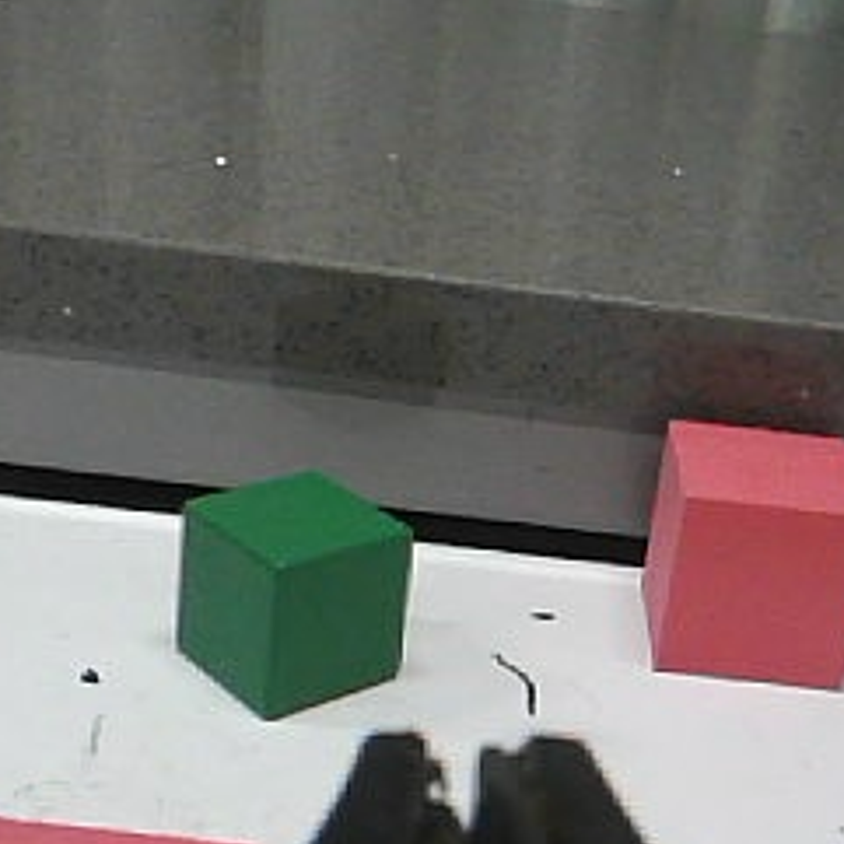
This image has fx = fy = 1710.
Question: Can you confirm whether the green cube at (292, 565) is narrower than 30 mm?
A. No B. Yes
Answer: A.

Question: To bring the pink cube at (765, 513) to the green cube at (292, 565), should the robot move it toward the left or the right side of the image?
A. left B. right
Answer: A.

